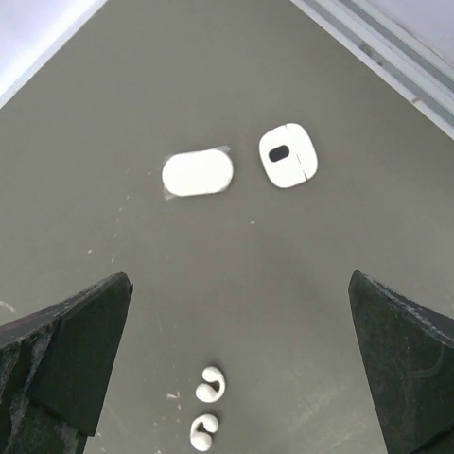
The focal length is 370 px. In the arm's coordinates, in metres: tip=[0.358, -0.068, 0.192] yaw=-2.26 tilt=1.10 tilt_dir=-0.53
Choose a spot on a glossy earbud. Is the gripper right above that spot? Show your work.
Glossy earbud: pixel (207, 394)
Spot straight below the gripper: (303, 294)
Gap right in the picture ≈ -0.082 m
Gap up in the picture ≈ -0.083 m
Picture right, in the arm's axes = (cos(yaw), sin(yaw)) = (cos(-2.26), sin(-2.26)) = (-0.636, -0.772)
Picture up, in the arm's axes = (-sin(yaw), cos(yaw)) = (0.772, -0.636)
Move = gap right × picture right + gap up × picture up = -0.082 × (-0.636, -0.772) + (-0.083) × (0.772, -0.636) = (-0.012, 0.116) m
Goal = tip + move = (0.358, -0.068) + (-0.012, 0.116) = (0.346, 0.048) m
Distance to move = √((-0.012)² + 0.116²) = 0.117 m
Lined up (within 0.02 m)? 0.117 ≥ 0.02, so no
